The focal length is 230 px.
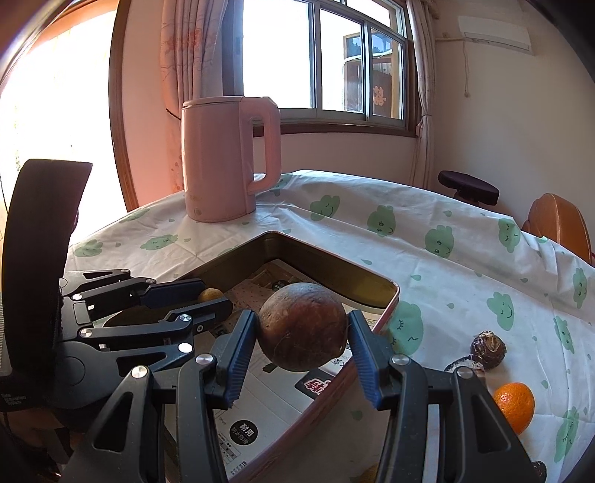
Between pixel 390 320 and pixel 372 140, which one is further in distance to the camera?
pixel 372 140

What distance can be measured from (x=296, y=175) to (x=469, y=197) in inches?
69.89

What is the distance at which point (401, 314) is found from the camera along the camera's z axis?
0.638ft

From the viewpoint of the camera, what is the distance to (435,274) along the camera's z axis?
243 millimetres

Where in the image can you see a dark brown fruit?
[487, 349]

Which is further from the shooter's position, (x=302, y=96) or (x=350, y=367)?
(x=302, y=96)

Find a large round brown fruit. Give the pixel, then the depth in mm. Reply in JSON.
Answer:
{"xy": [303, 327], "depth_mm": 100}

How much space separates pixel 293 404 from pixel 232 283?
141 mm

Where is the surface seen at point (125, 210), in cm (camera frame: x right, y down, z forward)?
(-83.1, -21.6, 84.1)

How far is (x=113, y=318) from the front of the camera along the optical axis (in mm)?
131

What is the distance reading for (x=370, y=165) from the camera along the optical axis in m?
1.64

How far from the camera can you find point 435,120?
1.75 meters

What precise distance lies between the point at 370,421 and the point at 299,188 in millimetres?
365

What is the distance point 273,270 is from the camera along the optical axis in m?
0.25

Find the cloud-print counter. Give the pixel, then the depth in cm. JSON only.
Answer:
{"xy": [446, 267], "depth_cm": 25.2}

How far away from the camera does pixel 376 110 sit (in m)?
1.59

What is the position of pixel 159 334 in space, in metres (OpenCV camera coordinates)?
(-0.073, 0.041, 0.097)

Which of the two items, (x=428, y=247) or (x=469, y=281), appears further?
(x=428, y=247)

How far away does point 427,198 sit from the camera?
30.8cm

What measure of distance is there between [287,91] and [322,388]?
1445 millimetres
